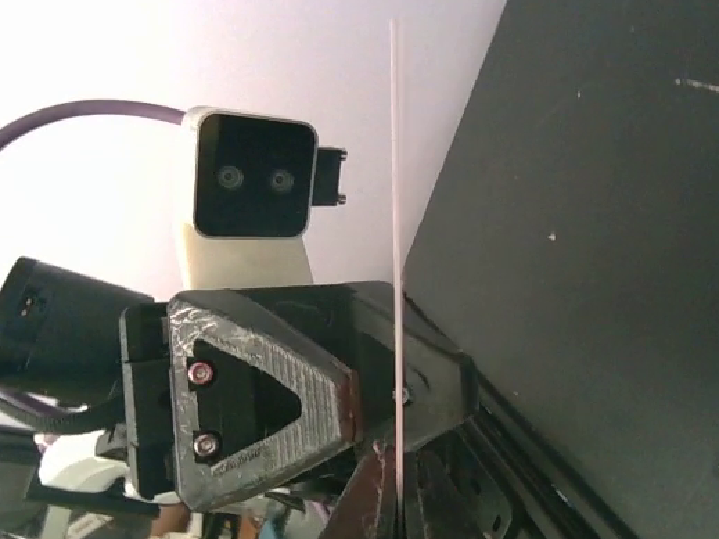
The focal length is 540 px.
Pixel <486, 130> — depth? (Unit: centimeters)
53.8 centimeters.
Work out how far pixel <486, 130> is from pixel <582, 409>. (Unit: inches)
12.5 inches.
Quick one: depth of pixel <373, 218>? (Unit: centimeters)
69.5 centimeters.
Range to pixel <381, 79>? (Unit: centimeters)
64.9 centimeters.
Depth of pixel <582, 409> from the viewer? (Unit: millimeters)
309 millimeters.
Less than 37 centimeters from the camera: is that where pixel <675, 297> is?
Yep.
